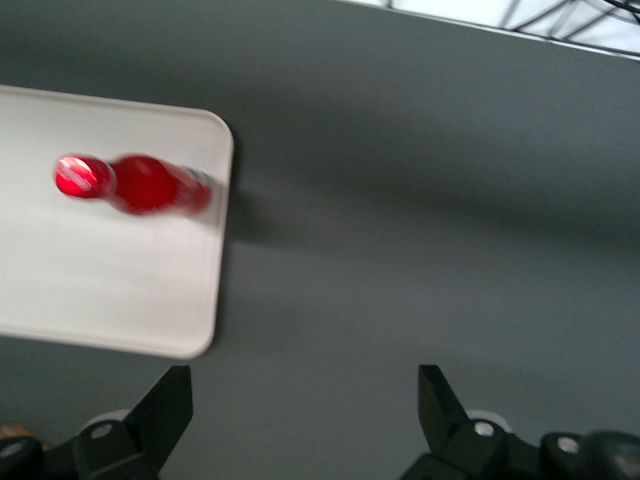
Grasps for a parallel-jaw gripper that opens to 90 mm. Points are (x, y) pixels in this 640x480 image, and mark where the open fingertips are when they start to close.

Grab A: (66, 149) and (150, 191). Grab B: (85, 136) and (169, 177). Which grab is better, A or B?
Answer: A

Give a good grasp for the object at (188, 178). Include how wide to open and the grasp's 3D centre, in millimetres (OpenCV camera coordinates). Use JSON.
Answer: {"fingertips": [[113, 220], [123, 147]], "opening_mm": 50, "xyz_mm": [-141, -39, 262]}

